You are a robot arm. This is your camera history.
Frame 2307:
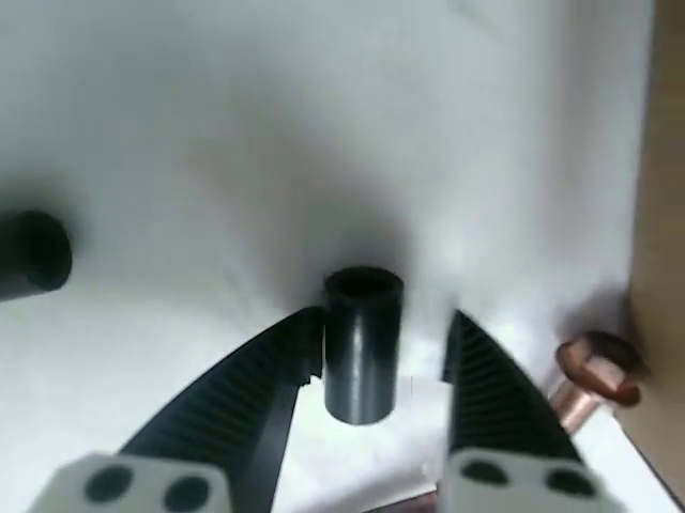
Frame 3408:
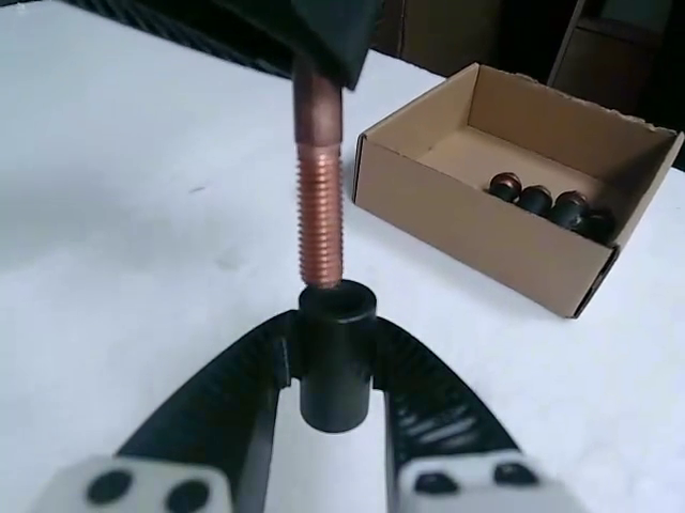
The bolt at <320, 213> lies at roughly 10.8 cm from the camera.
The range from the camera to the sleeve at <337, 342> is 12.3 cm.
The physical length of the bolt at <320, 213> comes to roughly 4.8 cm.
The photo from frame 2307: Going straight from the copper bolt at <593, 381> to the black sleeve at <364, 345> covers 6.3 cm.
